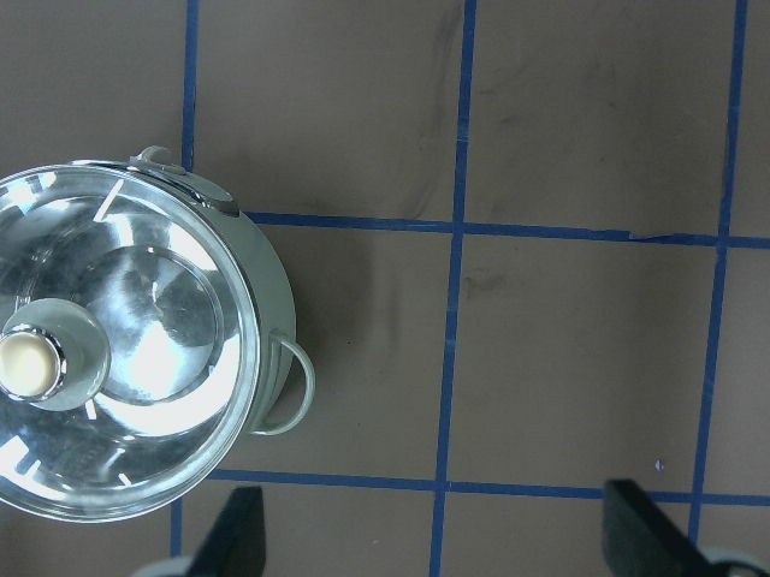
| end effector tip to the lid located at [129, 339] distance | 13.8 in. |
